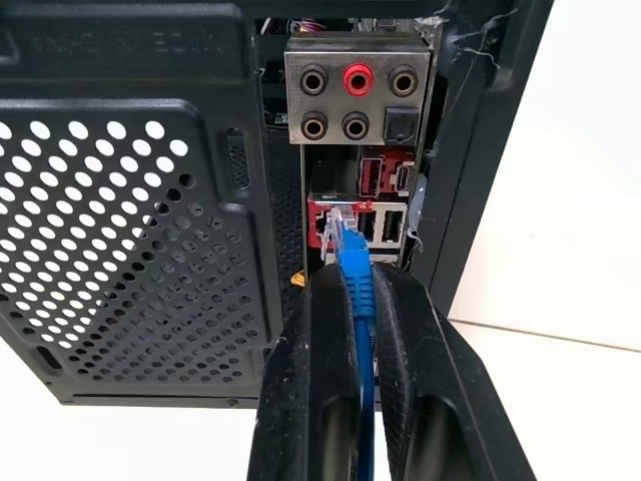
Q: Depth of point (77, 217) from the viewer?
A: Roughly 0.126 metres
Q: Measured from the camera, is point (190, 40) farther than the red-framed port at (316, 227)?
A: No
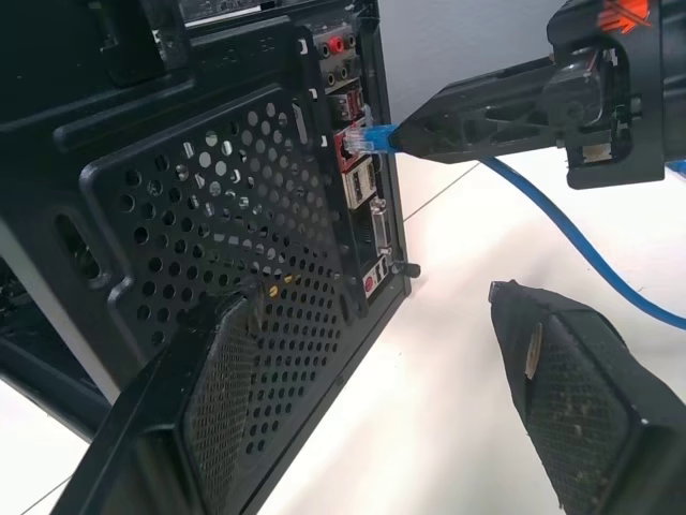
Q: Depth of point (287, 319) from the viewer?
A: Roughly 0.190 metres
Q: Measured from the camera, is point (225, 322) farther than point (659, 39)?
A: No
